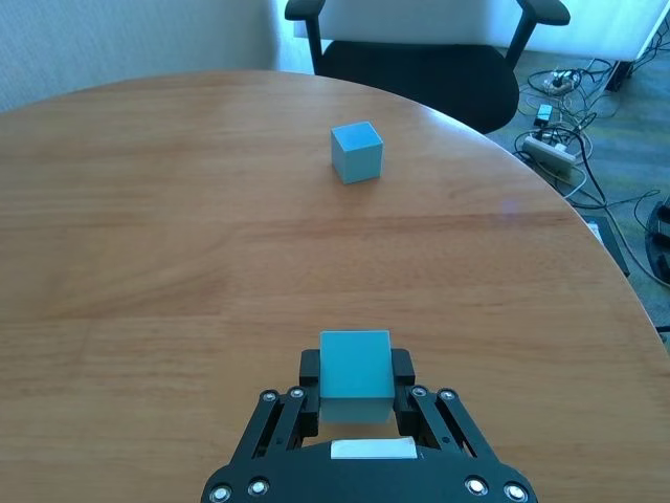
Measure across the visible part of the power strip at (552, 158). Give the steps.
Actual size ≈ 18.0 cm
Endpoints: (523, 145), (572, 167)
Size in pixels = √((572 − 523)² + (167 − 145)²) = 54 px
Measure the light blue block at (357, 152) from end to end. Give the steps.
Actual size ≈ 4.2 cm
Endpoints: (352, 124), (362, 180)
Size in pixels = √((362 − 352)² + (180 − 124)²) = 57 px
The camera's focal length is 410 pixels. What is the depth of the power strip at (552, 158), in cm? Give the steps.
Distance = focal length × actual size / size in pixels = 410 × 18.0 / 54 = 136.7 cm
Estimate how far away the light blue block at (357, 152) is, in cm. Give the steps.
Distance = focal length × actual size / size in pixels = 410 × 4.2 / 57 = 30.2 cm
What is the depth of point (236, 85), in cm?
41.2
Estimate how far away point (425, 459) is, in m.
0.101
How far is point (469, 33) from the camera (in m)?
1.171
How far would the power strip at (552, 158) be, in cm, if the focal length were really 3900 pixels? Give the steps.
Distance = focal length × actual size / size in pixels = 3900 × 18.0 / 54 = 1300.0 cm
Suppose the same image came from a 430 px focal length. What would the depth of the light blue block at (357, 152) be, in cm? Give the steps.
Distance = focal length × actual size / size in pixels = 430 × 4.2 / 57 = 31.7 cm
